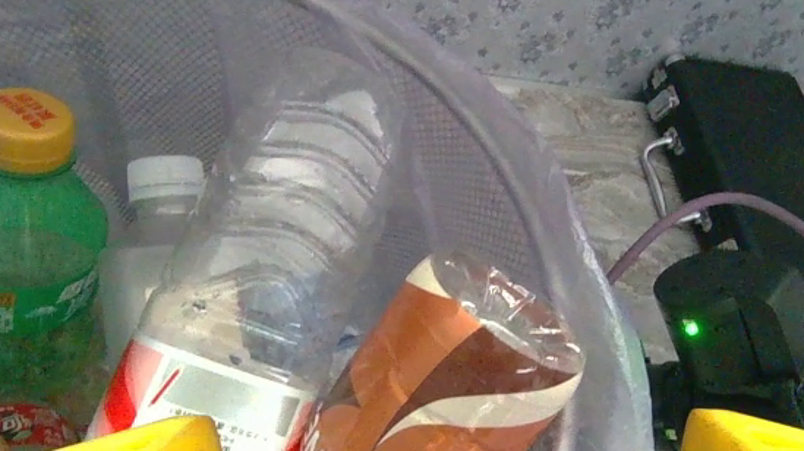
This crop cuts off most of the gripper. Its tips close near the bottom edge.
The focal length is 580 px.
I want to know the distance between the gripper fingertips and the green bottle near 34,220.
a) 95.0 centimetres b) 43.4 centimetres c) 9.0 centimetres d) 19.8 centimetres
d) 19.8 centimetres
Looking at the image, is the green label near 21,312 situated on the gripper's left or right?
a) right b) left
b) left
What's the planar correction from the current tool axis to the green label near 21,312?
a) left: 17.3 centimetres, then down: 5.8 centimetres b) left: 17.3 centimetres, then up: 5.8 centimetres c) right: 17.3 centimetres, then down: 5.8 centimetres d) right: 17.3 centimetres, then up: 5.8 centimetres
a) left: 17.3 centimetres, then down: 5.8 centimetres
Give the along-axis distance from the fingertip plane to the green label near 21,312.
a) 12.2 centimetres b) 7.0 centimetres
a) 12.2 centimetres
